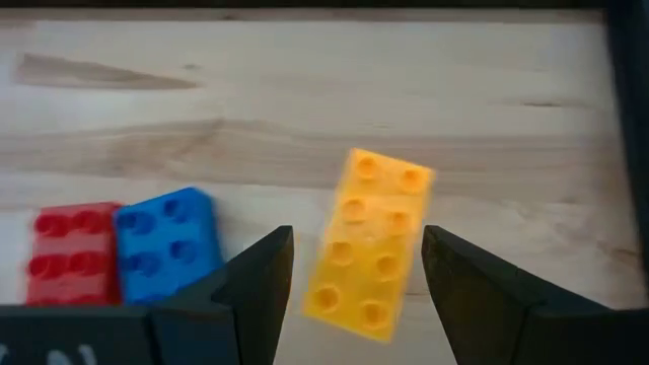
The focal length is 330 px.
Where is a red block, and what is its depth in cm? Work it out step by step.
Pixel: (67, 254)
Edge pixels: (32, 252), (116, 254)
Apparent size = √((116 − 32)² + (254 − 252)²) = 84 px
Physical size ≈ 3.4 cm
Distance = focal length × physical size / apparent size = 330 × 3.4 / 84 = 13.4 cm
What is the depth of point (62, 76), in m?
0.172
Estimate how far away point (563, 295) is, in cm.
6.2
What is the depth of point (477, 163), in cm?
13.9
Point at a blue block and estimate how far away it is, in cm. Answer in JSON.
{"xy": [167, 241], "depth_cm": 12.2}
